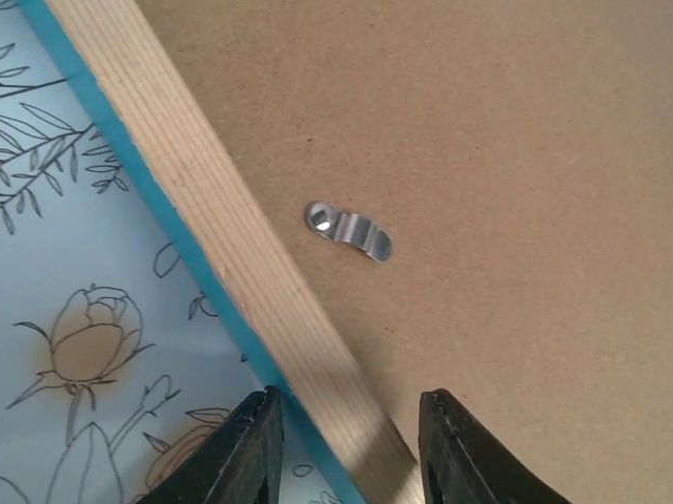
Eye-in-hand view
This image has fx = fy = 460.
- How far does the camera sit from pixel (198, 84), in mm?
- 104 mm.
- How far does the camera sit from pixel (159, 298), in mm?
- 96 mm.
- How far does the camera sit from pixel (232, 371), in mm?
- 101 mm.
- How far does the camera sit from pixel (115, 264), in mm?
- 93 mm.
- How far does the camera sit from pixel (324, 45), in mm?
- 117 mm.
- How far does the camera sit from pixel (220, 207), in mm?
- 89 mm.
